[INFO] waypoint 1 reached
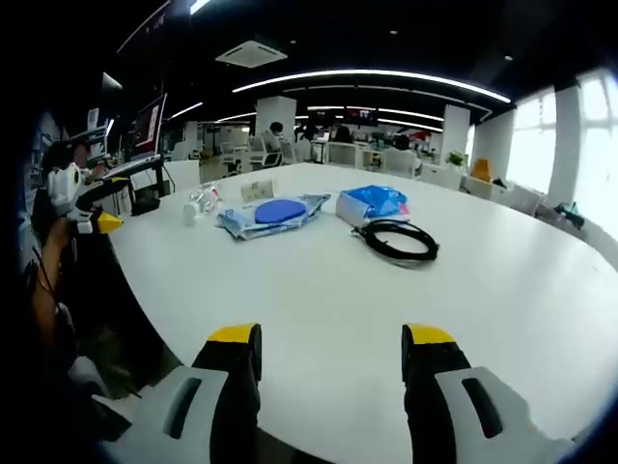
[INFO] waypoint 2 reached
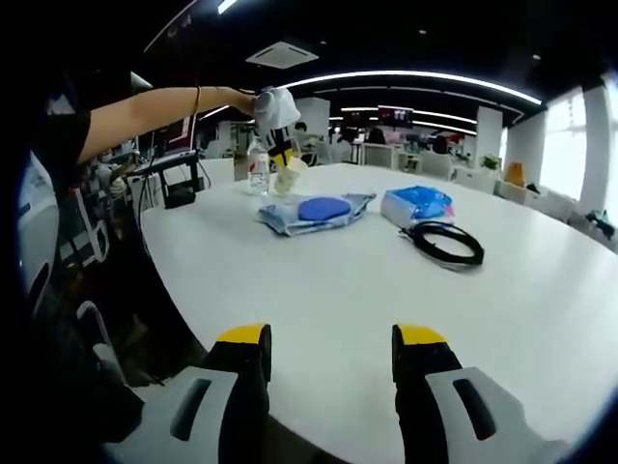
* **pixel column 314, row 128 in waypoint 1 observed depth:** 3.400 m
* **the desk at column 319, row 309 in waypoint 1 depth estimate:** 0.198 m
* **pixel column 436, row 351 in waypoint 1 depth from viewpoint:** 0.071 m
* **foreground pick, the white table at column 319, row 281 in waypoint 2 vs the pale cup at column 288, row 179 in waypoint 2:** the white table
